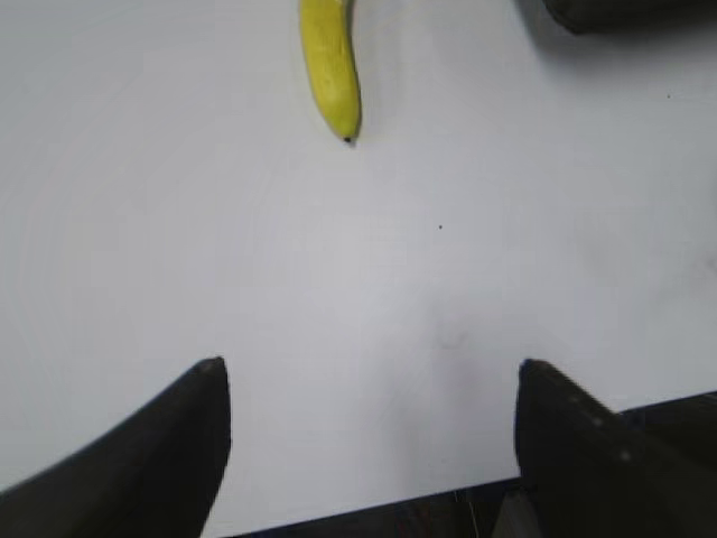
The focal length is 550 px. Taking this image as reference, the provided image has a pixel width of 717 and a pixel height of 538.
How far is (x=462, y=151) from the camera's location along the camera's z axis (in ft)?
1.215

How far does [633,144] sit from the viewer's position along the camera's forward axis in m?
0.367

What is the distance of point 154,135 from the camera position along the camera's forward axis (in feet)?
1.281

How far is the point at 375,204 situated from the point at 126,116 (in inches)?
7.53

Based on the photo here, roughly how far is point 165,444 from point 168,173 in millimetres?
326

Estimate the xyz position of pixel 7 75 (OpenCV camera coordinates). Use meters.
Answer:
(-0.262, -0.131, 0.410)

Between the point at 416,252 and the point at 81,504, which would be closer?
the point at 81,504

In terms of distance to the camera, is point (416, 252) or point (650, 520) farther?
point (416, 252)

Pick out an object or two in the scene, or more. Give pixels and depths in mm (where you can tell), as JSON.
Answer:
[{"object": "black basket", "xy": [611, 12]}, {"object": "white table", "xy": [203, 248], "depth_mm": 373}, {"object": "yellow banana", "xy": [327, 67], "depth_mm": 352}]

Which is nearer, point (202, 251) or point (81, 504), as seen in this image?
point (81, 504)

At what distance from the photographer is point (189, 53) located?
39.8cm

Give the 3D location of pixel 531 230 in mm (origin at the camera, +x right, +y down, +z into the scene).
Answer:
(111, -15, 360)

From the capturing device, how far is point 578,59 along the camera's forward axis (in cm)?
37.5

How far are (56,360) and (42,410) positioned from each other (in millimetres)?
33

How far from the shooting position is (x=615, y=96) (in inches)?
14.64

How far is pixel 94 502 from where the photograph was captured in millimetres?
68

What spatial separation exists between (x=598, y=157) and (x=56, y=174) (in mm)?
374

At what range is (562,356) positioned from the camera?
347 mm
